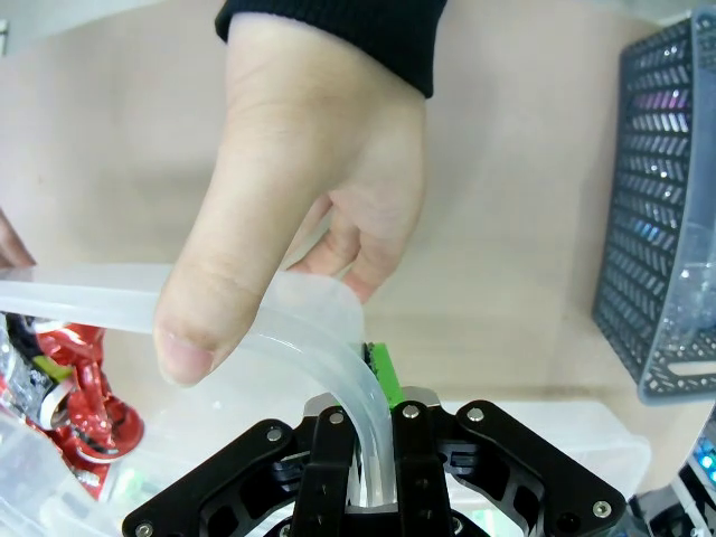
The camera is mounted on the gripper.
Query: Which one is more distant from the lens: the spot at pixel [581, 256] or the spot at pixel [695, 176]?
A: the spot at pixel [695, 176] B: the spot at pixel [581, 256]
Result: B
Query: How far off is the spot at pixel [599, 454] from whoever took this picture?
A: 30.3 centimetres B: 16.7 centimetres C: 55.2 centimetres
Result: A
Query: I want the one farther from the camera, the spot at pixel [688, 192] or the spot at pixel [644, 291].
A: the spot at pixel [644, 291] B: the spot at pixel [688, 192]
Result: A
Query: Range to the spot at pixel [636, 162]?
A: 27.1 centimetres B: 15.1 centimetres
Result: A
